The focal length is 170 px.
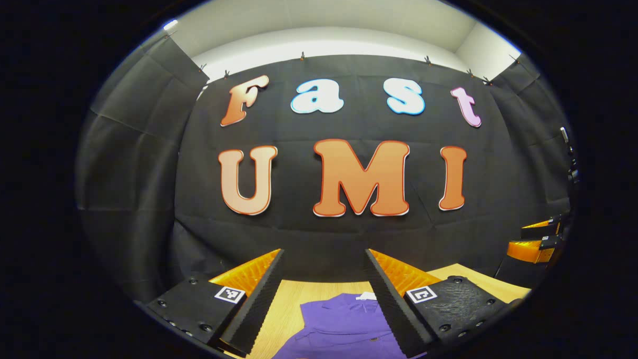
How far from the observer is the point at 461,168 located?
0.517m

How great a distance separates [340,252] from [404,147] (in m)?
0.541

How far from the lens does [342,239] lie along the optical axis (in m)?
0.634

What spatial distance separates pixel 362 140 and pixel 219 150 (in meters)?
0.638

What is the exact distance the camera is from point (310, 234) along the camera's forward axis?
25.17 inches

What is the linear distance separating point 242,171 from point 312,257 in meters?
0.509

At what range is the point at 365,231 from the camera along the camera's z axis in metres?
0.610

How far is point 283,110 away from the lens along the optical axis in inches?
26.00

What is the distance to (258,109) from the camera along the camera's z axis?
0.676 metres

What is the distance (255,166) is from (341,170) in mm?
346

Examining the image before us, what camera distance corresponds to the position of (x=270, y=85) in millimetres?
682

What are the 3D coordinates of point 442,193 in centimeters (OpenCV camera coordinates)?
(49.6, 6.1, 54.7)

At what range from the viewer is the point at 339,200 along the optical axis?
60.9 cm

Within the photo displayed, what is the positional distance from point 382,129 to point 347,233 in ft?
1.546

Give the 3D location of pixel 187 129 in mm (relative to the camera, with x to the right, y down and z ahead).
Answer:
(-776, -336, 728)

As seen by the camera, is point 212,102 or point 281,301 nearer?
point 281,301

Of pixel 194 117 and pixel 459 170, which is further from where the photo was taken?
pixel 194 117

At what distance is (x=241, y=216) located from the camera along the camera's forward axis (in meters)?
0.662

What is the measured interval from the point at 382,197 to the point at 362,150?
21.1 centimetres

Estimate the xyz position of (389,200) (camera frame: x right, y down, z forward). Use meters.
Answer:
(0.259, 0.088, 0.576)

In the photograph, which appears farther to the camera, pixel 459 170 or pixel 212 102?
pixel 212 102
